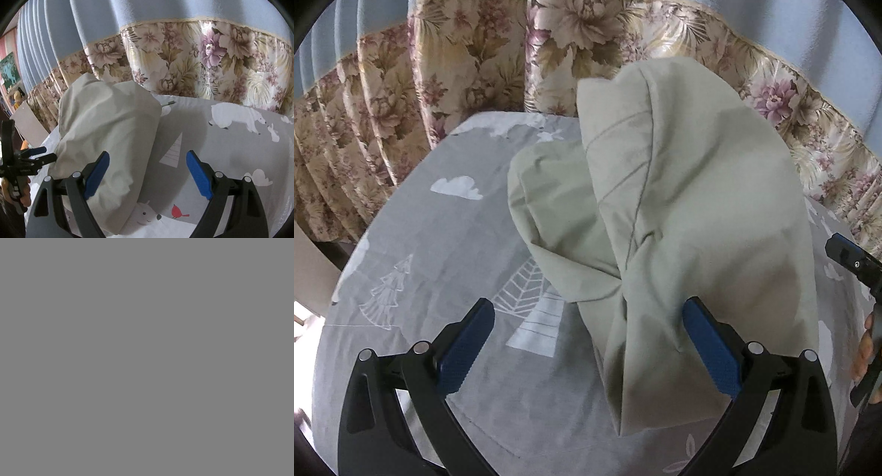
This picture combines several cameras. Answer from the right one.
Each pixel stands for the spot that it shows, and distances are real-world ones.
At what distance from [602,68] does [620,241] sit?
401 mm

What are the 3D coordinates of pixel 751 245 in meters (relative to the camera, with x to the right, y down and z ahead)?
(0.098, 0.005, 0.114)

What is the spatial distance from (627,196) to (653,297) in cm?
5.7

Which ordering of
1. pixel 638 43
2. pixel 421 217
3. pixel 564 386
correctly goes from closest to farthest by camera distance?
pixel 564 386
pixel 421 217
pixel 638 43

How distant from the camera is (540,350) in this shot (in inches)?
5.86

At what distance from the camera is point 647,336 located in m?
0.11

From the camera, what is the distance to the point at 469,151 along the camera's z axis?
27.9 cm

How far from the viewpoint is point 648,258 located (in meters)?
0.13

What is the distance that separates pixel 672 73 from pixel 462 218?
0.736 feet

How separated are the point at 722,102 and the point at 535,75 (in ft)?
1.02

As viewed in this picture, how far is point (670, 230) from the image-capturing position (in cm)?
13.1

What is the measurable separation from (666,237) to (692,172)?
4.6 cm

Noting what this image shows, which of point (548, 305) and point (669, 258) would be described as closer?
point (669, 258)

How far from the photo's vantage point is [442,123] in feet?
1.08

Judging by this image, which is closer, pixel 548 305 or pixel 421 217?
pixel 548 305

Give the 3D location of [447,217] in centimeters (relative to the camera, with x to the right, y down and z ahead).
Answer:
(-14.5, -2.2, 20.8)

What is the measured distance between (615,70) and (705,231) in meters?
0.40

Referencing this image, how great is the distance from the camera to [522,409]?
0.395 feet

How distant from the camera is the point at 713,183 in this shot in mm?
134

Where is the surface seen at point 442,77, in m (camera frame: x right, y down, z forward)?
(-0.246, -0.273, 0.262)

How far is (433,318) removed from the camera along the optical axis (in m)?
0.15

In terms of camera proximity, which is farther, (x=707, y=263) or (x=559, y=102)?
(x=559, y=102)

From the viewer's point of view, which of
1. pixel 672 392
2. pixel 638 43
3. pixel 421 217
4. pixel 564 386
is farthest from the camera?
pixel 638 43
